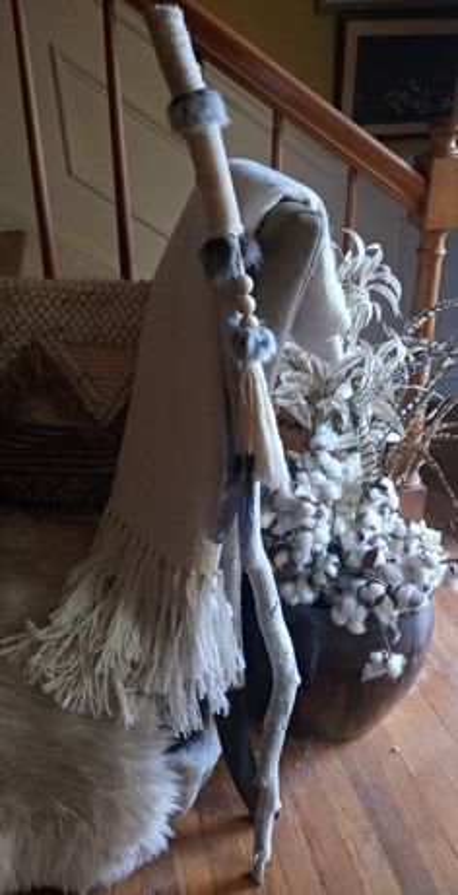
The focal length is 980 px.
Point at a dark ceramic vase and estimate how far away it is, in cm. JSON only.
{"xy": [332, 670], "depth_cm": 178.6}
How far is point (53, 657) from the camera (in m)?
1.48
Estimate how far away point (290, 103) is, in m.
1.80
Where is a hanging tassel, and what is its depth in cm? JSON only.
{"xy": [257, 391], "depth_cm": 130.2}
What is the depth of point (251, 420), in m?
1.31
